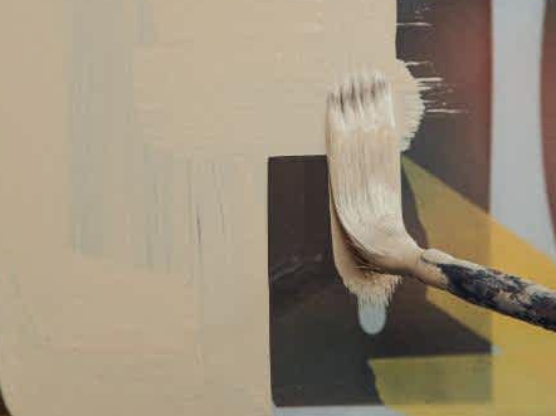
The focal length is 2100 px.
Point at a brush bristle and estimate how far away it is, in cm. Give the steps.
Position in the image: (365, 189)
Edges: (357, 72), (378, 307)
Size in pixels = √((378 - 357)² + (307 - 72)²) = 236 px
Real size ≈ 4.8 cm
Distance from the camera = focal length · real size / size in pixels = 2100 · 4.8 / 236 = 42.7 cm
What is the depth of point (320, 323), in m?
0.43
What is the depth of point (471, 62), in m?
0.44
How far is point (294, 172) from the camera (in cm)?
42.6
